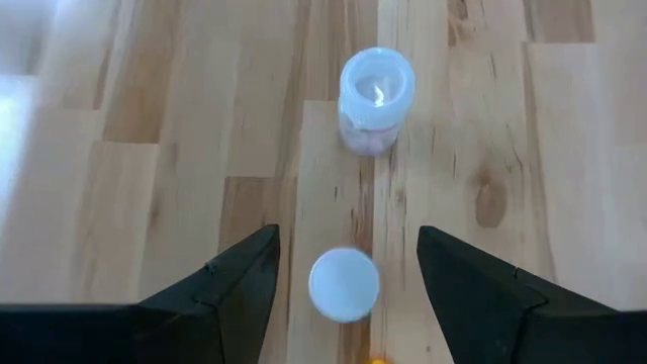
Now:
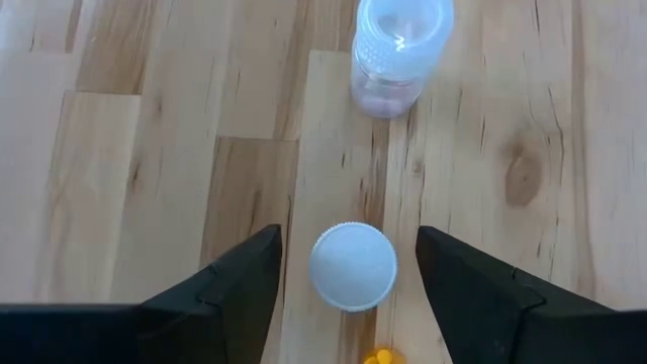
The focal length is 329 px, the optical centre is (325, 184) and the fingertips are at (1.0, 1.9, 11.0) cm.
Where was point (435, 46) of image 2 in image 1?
[404, 103]
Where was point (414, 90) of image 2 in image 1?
[393, 133]
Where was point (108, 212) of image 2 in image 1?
[132, 245]
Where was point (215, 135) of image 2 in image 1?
[225, 177]
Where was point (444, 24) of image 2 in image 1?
[408, 87]
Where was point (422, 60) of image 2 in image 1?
[394, 114]
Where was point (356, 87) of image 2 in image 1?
[344, 132]
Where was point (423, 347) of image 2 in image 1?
[412, 356]
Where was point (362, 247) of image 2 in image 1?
[351, 268]
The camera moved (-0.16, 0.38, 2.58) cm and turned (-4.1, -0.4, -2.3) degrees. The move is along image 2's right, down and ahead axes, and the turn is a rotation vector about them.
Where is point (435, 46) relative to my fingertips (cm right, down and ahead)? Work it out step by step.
Match in image 1: (404, 103)
Lens distortion: small
Corrected for the turn = (404, 103) rotated by (4.1, 0.4, 2.3) degrees = (412, 81)
Disparity in y = 81 - 46 = 35 px
Pixels from centre = 81 - 184 = -103 px
Depth = (focal length * move down - pixels from centre * move ahead) / disparity = (329 * 0.38 - (-103) * 2.58) / 35 = (125.02 - (-265.74)) / 35 = 390.76 / 35 = 11.2 cm
Right of the camera = (x - centre x) * depth / focal length = (435 - 325) * 11.2 / 329 = 3.7 cm
Down from the camera = (y - centre y) * depth / focal length = (46 - 184) * 11.2 / 329 = -4.7 cm
Offset = (right, down, depth) - fingertips = (3.7, -4.7, 11.2) - (1.0, 1.9, 11.0) = (2.7, -6.6, 0.2) cm
Between the fingers? no
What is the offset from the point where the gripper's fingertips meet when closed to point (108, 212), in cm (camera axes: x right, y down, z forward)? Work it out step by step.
Match in image 1: (132, 245)
Lens distortion: small
Corrected for the turn = (132, 245) rotated by (4.1, 0.4, 2.3) degrees = (135, 213)
Disparity in x = 135 - 108 = 27 px
Pixels from centre = 135 - 325 = -190 px
Depth = (focal length * move right - pixels from centre * move ahead) / disparity = (329 * (-0.16) - (-190) * 2.58) / 27 = (-52.64 - (-490.2)) / 27 = 437.56 / 27 = 16.2 cm
Right of the camera = (x - centre x) * depth / focal length = (108 - 325) * 16.2 / 329 = -10.7 cm
Down from the camera = (y - centre y) * depth / focal length = (212 - 184) * 16.2 / 329 = 1.4 cm
Offset = (right, down, depth) - fingertips = (-10.7, 1.4, 16.2) - (1.0, 1.9, 11.0) = (-11.7, -0.5, 5.2) cm
Between the fingers? no
